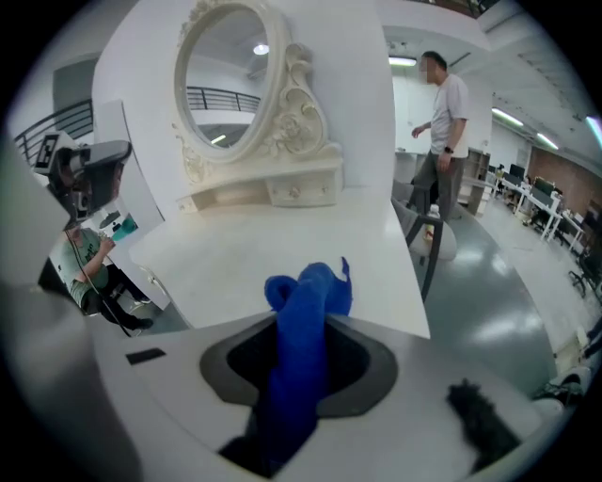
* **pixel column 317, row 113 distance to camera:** 277 mm.
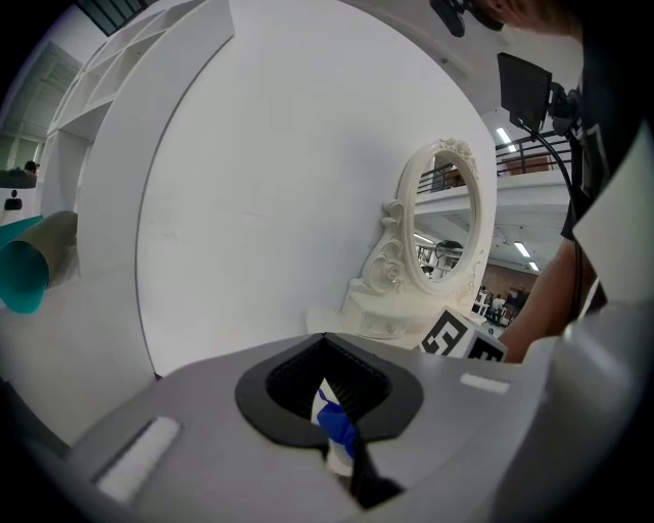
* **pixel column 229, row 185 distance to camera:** 411 mm.
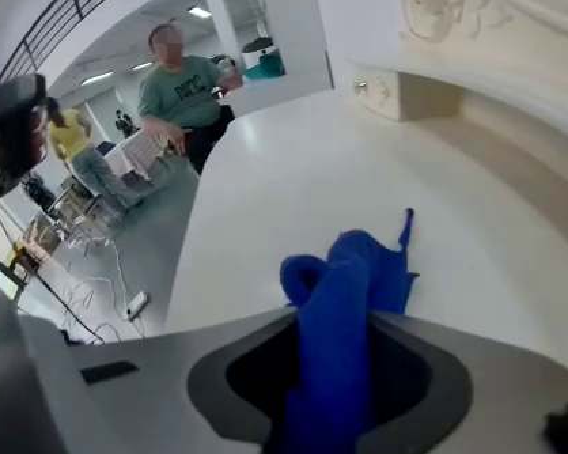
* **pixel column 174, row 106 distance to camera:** 1130 mm.
